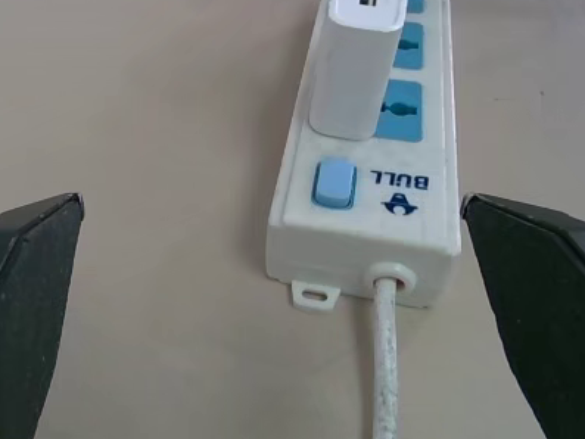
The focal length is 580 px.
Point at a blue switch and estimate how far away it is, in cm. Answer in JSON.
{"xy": [335, 181], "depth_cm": 17.7}
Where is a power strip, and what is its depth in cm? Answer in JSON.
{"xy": [364, 209], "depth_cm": 17.4}
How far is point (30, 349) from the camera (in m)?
0.076
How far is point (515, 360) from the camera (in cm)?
8.6
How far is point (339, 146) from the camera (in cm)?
19.1
